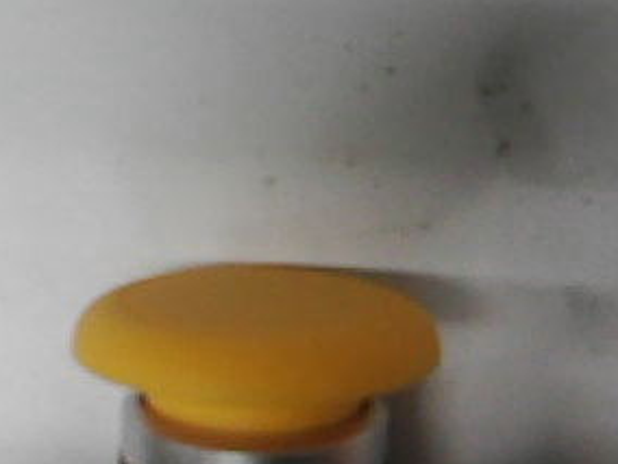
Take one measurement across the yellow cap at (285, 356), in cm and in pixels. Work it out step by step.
True size ≈ 4.0 cm
Endpoints: (77, 356), (438, 356)
Size in pixels = 438 − 77 = 361 px
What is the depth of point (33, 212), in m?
0.134
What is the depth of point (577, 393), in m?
0.130
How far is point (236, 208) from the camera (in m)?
0.130
